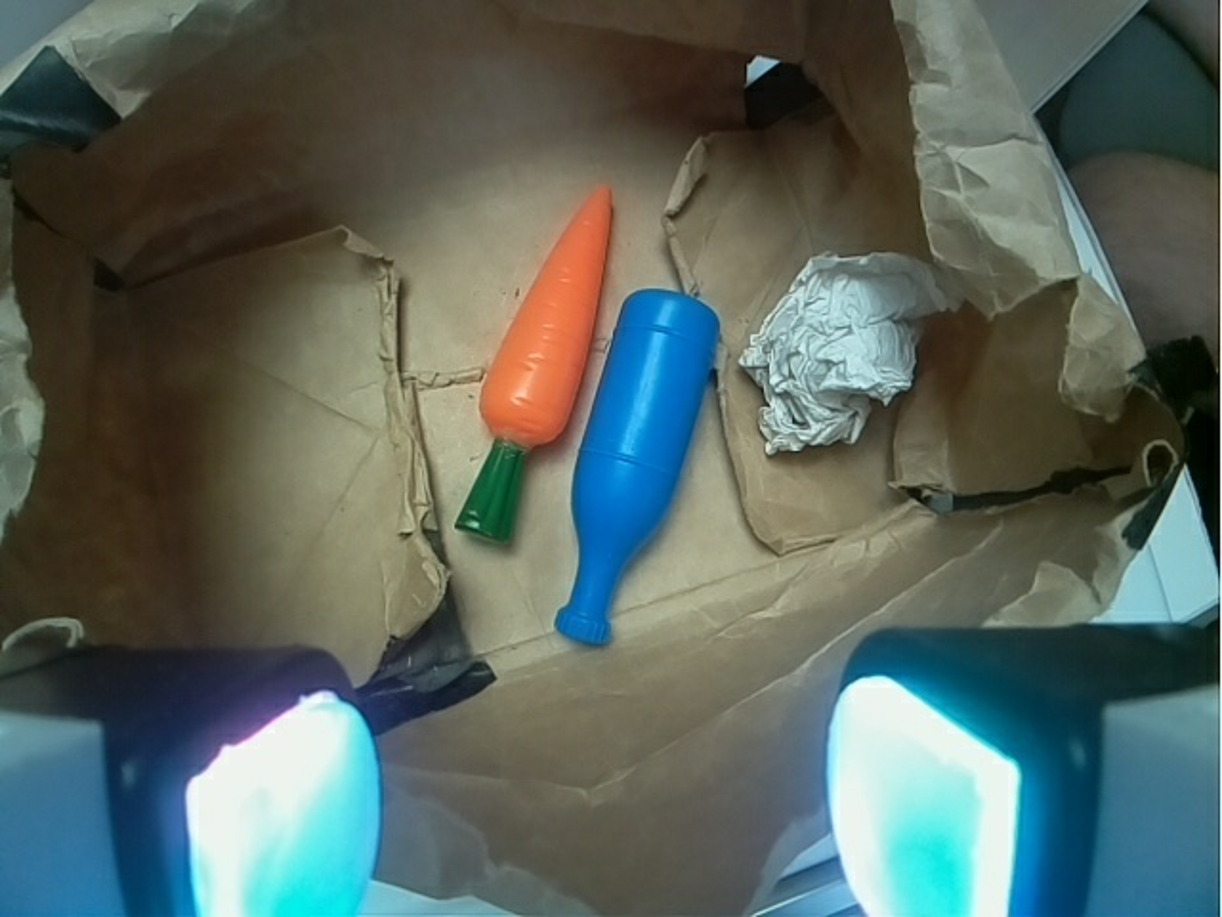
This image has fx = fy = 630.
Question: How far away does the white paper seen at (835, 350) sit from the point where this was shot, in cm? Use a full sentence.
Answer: Measured from the camera, the white paper seen at (835, 350) is 18.0 centimetres away.

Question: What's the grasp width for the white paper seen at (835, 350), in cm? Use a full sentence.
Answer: From the image, the width of the white paper seen at (835, 350) is estimated at 4.2 centimetres.

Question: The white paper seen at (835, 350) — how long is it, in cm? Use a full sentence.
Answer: The overall length of the white paper seen at (835, 350) works out to 7.0 centimetres.

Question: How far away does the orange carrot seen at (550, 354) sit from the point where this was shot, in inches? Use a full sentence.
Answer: The orange carrot seen at (550, 354) sits 7.9 inches from the camera.

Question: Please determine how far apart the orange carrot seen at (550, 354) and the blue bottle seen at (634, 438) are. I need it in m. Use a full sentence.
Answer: The distance from the orange carrot seen at (550, 354) to the blue bottle seen at (634, 438) is 0.038 metres.

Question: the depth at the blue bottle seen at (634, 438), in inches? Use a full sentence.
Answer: Relative to the camera, the blue bottle seen at (634, 438) sits at a depth of 7.5 inches.

